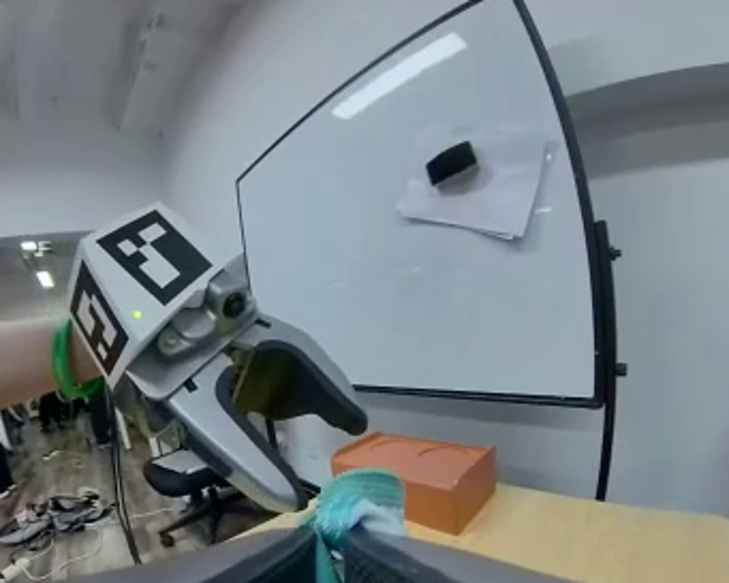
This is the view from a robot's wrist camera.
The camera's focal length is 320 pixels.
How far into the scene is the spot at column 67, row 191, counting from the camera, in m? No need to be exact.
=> About 1.99 metres.
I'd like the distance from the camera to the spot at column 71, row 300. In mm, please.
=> About 143 millimetres.
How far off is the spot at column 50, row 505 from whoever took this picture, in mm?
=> About 1190 millimetres.
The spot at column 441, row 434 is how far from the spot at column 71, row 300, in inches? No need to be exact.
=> About 43 inches.
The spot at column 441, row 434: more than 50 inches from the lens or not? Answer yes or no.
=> No.
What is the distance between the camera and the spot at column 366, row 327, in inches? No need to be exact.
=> About 34 inches.
